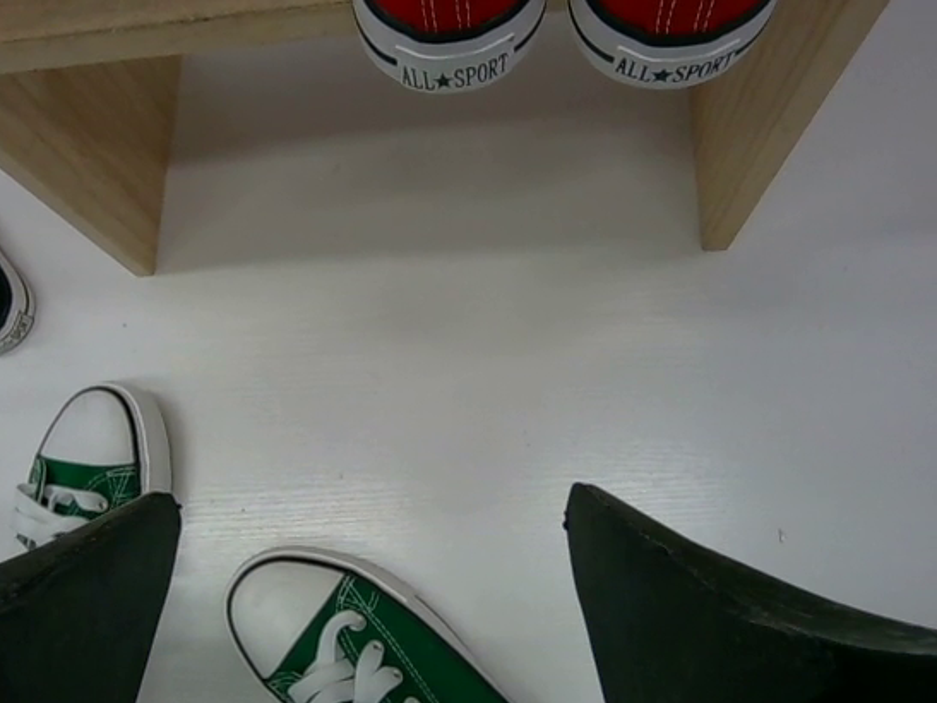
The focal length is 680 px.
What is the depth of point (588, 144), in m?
0.446
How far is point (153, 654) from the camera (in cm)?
41.9
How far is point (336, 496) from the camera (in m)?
0.421
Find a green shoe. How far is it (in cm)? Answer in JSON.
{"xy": [103, 455], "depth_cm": 41.7}
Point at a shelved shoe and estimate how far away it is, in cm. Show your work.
Location: (651, 43)
Edge pixels: (579, 44), (751, 44)
Apparent span = 751 - 579 = 172 px
Physical span ≈ 5.0 cm
Depth = focal length × physical span / apparent span = 680 × 5.0 / 172 = 19.8 cm
